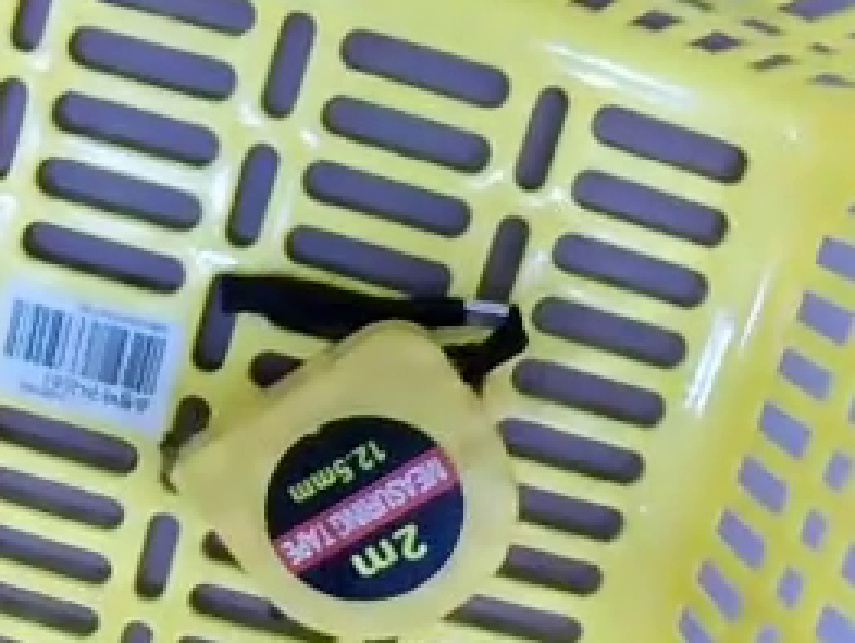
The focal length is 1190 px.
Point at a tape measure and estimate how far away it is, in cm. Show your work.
Pixel: (357, 494)
Endpoints: (325, 630), (368, 297)
Apparent size = √((368 - 325)² + (630 - 297)²) = 336 px
True size ≈ 6.9 cm
Distance = focal length · true size / apparent size = 1190 · 6.9 / 336 = 24.4 cm
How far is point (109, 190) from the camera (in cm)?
24.2
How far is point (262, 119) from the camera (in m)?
0.236
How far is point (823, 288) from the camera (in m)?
0.227
